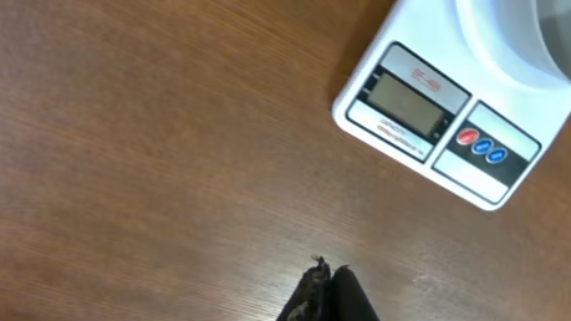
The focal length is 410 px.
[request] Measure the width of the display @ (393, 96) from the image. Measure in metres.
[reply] Around 0.019 m
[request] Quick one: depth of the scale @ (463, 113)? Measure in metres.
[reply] Around 0.267 m
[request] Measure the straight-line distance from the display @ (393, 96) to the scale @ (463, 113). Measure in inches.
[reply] Around 2.0 in
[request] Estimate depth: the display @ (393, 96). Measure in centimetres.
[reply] Around 25.2 cm
